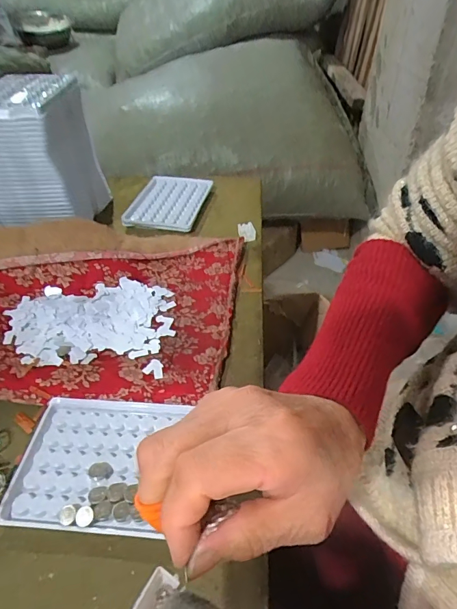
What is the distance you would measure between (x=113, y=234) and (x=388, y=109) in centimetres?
122.4

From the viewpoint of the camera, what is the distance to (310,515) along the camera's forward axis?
0.171 m

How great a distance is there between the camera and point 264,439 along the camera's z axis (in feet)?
0.526

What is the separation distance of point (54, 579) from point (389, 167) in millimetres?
1369

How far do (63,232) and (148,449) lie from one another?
0.955 feet

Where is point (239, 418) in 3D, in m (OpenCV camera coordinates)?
(0.005, 0.049, 0.171)

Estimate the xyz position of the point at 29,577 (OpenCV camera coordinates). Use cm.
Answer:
(-11.7, 16.1, 23.5)

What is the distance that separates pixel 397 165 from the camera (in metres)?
1.260

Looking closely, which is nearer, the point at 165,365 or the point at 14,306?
the point at 165,365

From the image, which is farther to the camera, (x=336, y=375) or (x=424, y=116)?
(x=424, y=116)

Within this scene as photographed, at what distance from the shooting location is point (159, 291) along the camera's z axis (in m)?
0.401

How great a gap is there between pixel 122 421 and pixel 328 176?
133.8 cm

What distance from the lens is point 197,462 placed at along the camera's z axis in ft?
0.505

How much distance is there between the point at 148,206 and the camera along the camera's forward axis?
525 millimetres

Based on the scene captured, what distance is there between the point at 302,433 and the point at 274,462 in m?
0.017

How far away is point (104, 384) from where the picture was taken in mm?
320

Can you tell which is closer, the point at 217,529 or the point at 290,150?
the point at 217,529

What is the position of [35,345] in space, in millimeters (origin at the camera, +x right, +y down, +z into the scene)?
(-169, 36, 349)

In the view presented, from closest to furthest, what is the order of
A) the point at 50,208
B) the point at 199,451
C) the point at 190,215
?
the point at 199,451 < the point at 50,208 < the point at 190,215

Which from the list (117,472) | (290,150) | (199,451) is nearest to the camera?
(199,451)

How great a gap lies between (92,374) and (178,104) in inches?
44.73

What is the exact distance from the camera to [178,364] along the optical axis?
33.6 centimetres

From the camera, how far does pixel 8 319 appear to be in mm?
370
